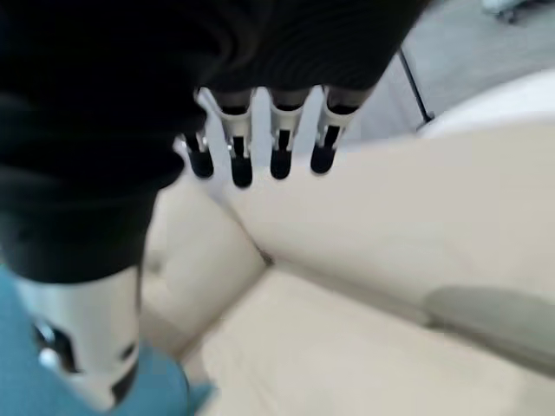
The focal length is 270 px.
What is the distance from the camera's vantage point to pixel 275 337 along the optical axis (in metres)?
0.640

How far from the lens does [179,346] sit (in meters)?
0.784

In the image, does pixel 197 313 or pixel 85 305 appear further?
pixel 197 313

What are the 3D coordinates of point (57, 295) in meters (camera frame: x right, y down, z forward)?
(-0.055, 0.020, 0.074)

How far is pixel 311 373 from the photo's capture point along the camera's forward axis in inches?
20.20

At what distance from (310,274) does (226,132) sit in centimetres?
62.8

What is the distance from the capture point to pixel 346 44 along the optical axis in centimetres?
6.4

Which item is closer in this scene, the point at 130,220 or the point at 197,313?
the point at 130,220

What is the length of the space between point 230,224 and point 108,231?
0.778 metres

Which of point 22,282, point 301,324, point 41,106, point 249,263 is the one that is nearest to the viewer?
point 41,106

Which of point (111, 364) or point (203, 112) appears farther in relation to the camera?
point (111, 364)

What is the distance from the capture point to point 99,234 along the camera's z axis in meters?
0.068

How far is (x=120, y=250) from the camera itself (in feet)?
0.245

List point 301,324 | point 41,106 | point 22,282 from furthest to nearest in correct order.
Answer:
point 301,324 → point 22,282 → point 41,106

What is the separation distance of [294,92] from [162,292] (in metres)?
0.760

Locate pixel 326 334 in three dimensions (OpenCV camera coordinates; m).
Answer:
(0.129, 0.234, 0.568)

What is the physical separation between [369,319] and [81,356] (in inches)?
21.85

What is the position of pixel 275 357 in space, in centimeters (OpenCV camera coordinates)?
(2.3, 29.2, 58.8)

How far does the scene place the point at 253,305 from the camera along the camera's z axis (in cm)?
79.9

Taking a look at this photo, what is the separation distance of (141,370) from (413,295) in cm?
54.2

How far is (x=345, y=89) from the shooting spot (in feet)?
0.271

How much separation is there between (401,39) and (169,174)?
0.212 ft

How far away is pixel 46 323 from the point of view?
7.9cm
